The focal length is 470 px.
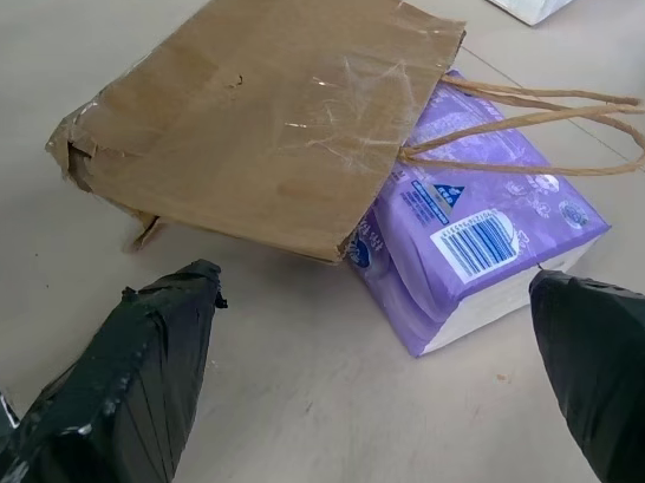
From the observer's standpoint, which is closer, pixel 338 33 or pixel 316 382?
pixel 316 382

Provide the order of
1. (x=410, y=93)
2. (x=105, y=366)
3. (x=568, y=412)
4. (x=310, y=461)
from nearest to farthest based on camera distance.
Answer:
(x=105, y=366) < (x=568, y=412) < (x=310, y=461) < (x=410, y=93)

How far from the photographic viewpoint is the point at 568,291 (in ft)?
0.277

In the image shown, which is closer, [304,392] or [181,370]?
[181,370]

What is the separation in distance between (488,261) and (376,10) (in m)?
0.162

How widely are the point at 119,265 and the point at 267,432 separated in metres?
0.096

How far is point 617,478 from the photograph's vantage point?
70 millimetres

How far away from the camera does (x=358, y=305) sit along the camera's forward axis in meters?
0.211

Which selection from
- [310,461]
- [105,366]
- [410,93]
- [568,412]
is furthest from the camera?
[410,93]

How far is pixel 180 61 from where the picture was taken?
214 millimetres

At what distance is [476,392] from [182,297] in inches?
6.09

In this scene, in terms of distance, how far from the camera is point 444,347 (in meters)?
0.207

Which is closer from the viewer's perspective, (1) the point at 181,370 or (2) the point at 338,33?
(1) the point at 181,370

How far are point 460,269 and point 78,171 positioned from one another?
146 millimetres

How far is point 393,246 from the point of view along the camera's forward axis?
0.184 m

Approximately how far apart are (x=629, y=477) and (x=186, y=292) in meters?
0.077

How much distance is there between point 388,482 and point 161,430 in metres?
0.124

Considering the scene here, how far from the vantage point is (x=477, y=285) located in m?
0.164

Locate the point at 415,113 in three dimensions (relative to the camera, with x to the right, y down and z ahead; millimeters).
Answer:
(40, -56, 204)

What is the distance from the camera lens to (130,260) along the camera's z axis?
20.4 cm

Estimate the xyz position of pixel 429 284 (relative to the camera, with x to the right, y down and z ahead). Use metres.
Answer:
(0.039, 0.016, 0.171)

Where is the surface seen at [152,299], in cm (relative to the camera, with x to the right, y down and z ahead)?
(-2.8, 1.0, 7.7)

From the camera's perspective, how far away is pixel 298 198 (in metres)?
0.175
